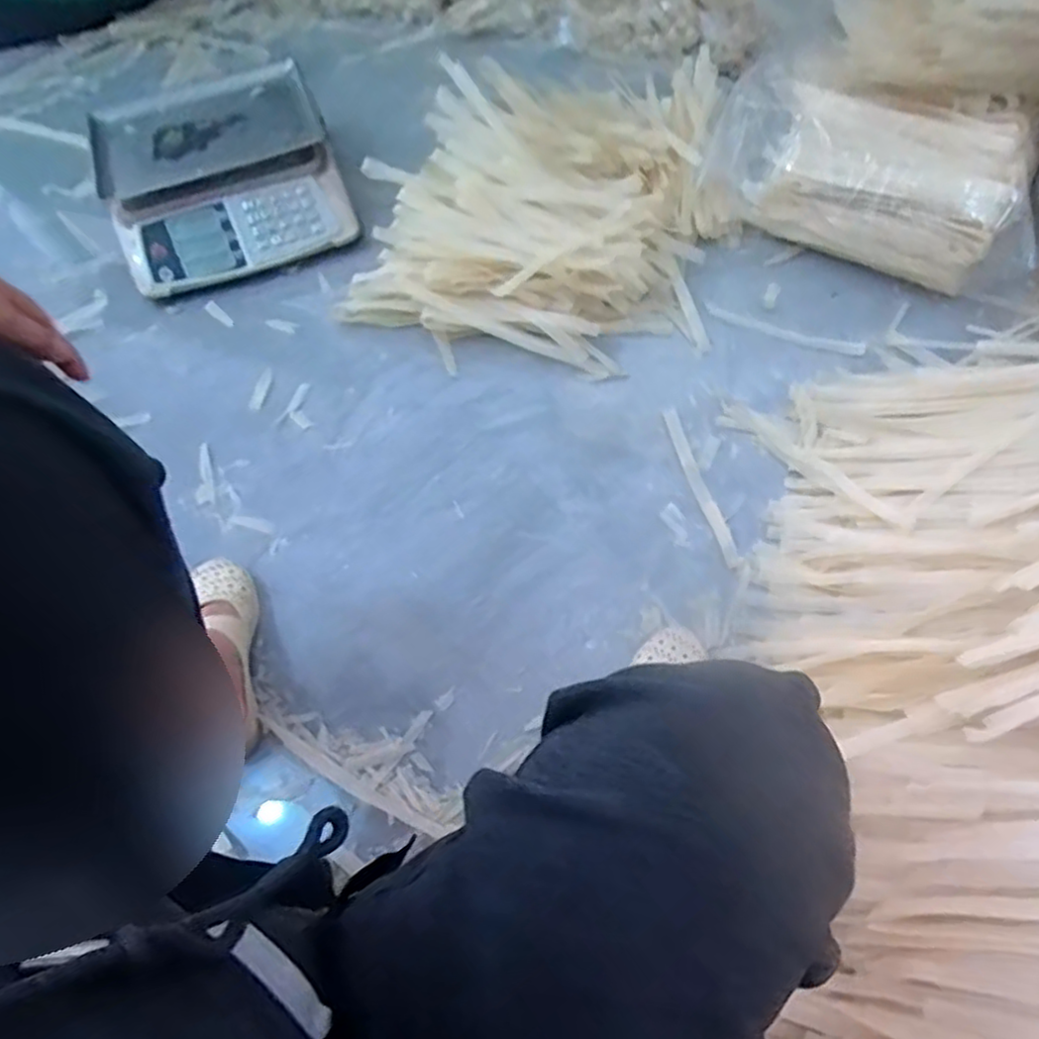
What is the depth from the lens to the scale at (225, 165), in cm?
108.8
